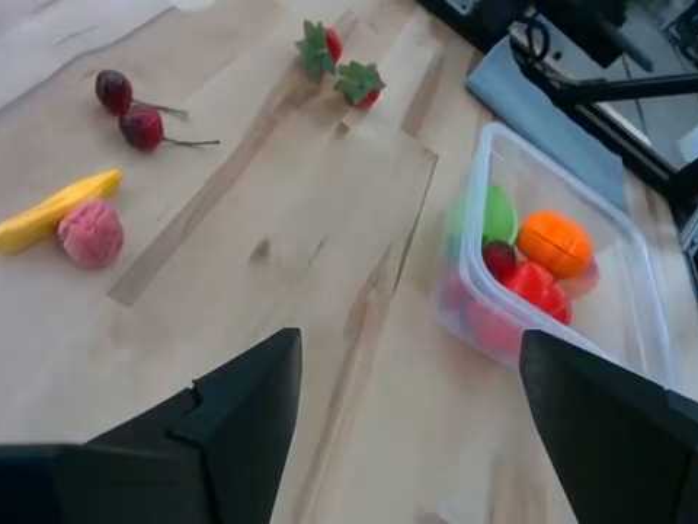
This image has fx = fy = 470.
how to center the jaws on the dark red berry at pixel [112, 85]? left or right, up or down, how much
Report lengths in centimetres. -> 15.0 centimeters to the left, 6.2 centimeters up.
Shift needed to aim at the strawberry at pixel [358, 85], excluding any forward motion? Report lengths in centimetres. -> 2.1 centimeters to the left, 6.4 centimeters up.
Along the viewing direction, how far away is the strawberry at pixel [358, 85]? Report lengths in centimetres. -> 37.2 centimeters.
